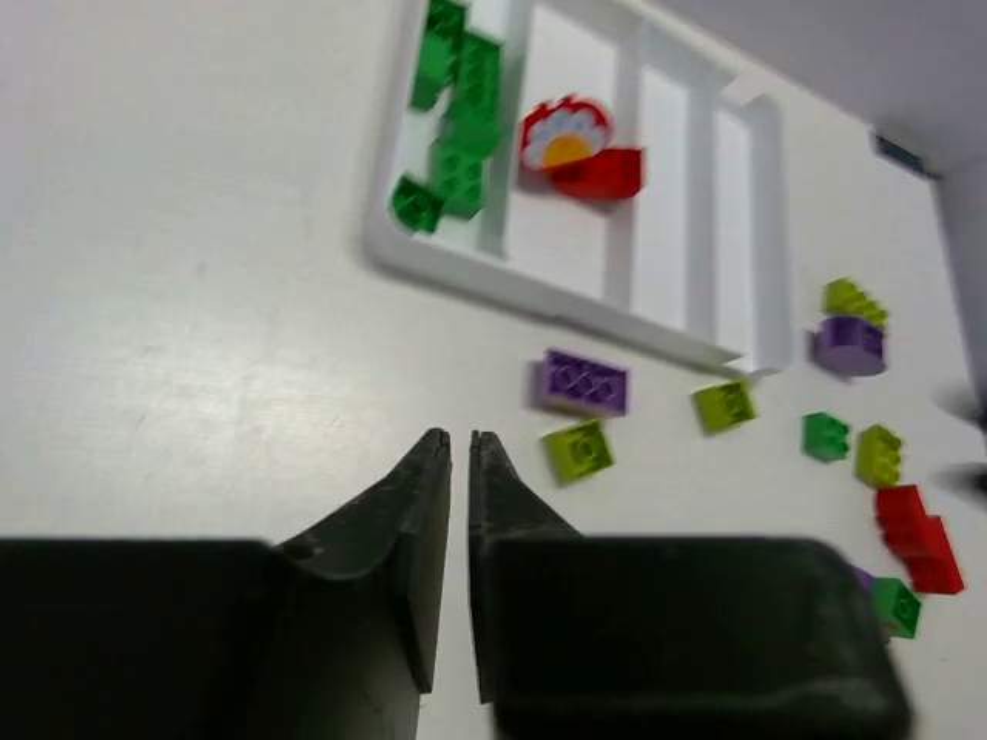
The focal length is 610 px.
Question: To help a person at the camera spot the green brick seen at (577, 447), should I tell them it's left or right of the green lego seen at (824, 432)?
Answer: left

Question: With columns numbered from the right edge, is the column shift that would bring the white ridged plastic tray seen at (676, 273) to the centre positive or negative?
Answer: positive

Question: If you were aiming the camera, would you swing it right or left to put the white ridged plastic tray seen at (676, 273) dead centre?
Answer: right

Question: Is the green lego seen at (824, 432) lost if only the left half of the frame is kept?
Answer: yes

